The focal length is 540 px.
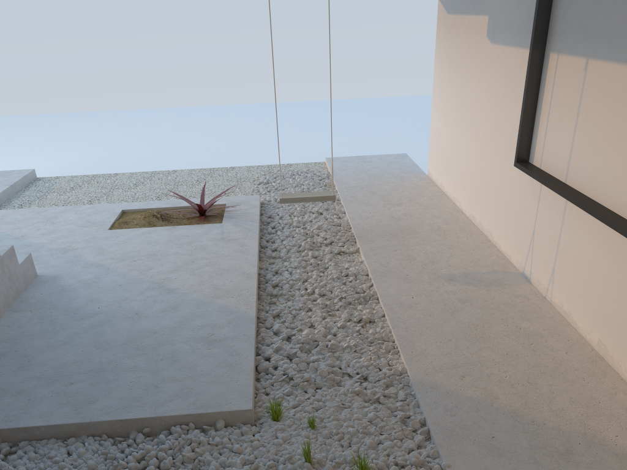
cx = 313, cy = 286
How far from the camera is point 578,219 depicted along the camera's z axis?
312 cm

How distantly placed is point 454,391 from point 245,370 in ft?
3.57

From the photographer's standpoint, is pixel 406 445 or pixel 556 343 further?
pixel 556 343

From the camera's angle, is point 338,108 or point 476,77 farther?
point 338,108

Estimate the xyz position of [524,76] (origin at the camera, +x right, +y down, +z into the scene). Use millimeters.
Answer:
(1432, -1421, 3670)

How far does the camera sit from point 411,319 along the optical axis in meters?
3.40

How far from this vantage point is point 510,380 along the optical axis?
9.24 feet

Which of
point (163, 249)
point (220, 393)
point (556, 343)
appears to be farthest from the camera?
point (163, 249)

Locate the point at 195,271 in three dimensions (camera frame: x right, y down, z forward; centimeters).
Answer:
(-88, -11, 400)

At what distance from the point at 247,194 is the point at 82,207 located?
1.70 metres

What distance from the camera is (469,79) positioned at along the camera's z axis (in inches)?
184

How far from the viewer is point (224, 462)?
241 cm

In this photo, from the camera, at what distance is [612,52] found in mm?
2677

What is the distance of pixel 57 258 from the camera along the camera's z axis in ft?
14.1

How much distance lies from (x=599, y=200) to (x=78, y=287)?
336 cm

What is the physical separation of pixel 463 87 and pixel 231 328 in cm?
318

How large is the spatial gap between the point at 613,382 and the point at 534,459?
2.54 ft

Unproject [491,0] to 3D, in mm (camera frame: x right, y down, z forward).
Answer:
(1358, -2170, 4112)

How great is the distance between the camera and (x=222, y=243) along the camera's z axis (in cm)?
446

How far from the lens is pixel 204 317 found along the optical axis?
3.40 m

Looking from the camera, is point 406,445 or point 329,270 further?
point 329,270

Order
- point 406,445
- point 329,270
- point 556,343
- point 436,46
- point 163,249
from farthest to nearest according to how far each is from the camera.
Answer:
point 436,46
point 163,249
point 329,270
point 556,343
point 406,445

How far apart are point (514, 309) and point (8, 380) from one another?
2.98 m
